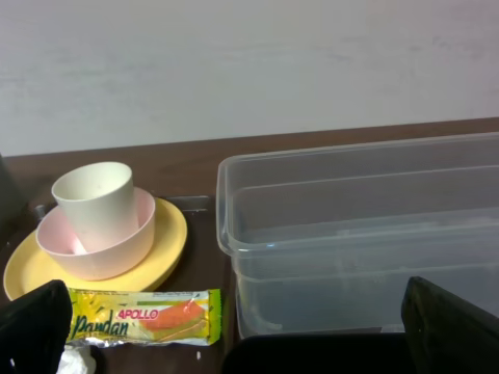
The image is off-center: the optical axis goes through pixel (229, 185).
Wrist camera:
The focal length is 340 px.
**Question:** Output the position of the cup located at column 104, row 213 relative to the camera: x, y, z in centimetres, axes x right, y down, z forward.
**Answer:** -11.4, 2.5, 30.7

**Question:** Locate the green-and-orange snack wrapper in 3D relative to the camera. Output x, y, z in centimetres, where the axes are x right, y down, z forward.
**Answer:** -6.4, 10.8, 27.4

